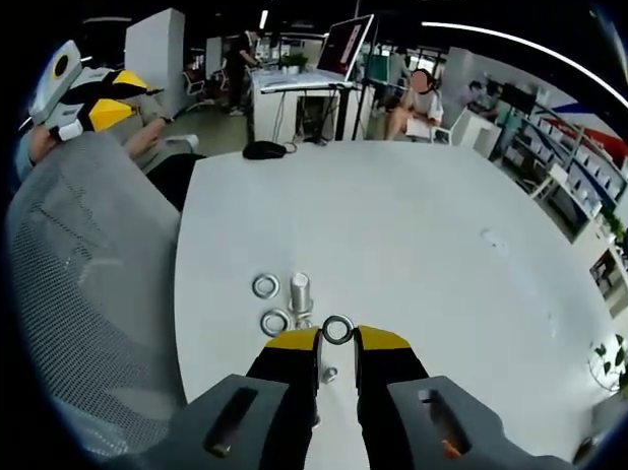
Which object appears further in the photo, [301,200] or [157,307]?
[301,200]

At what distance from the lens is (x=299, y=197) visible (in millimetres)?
405

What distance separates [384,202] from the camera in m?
0.41

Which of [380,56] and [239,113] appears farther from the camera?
[239,113]

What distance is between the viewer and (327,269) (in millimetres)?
297

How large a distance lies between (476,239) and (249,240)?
43.6cm

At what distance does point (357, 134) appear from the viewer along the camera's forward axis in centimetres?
197.3

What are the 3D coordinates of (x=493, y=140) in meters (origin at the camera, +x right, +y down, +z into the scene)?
(2.953, -1.588, 2.378)

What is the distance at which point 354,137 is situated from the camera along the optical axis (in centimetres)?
182.6

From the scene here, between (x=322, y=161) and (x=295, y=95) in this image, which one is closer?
(x=322, y=161)

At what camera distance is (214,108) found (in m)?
3.65

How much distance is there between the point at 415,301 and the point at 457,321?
7.6 cm

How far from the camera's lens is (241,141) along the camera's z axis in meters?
2.35

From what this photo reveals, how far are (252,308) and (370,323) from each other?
0.15 m

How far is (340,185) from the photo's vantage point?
44.0 cm

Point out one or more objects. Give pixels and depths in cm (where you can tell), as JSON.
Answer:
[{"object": "washer", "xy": [337, 329]}, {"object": "worktop", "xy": [415, 232], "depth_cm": 35.5}, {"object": "stud", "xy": [300, 292], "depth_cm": 20.8}]

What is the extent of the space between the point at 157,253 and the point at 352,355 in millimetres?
331

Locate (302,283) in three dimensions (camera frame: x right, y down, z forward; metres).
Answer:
(-0.011, 0.047, 0.203)
